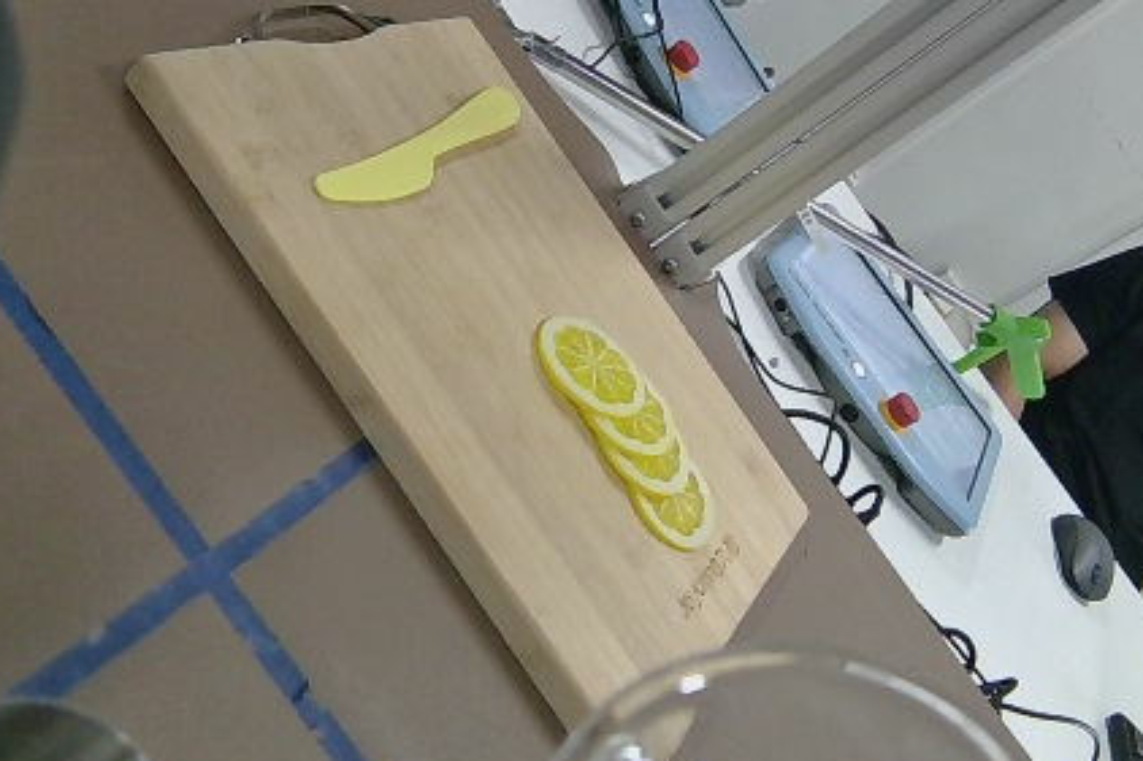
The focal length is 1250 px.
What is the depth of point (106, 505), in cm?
38.0
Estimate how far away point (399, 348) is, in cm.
49.4
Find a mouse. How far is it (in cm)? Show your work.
Position in the image: (1082, 545)
Edges: (1075, 514), (1094, 599)
Size in pixels = sqrt((1094 - 1075)^2 + (599 - 514)^2) = 87 px
True size ≈ 8.8 cm
Distance = focal length * true size / size in pixels = 1250 * 8.8 / 87 = 126.4 cm
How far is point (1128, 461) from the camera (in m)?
1.73
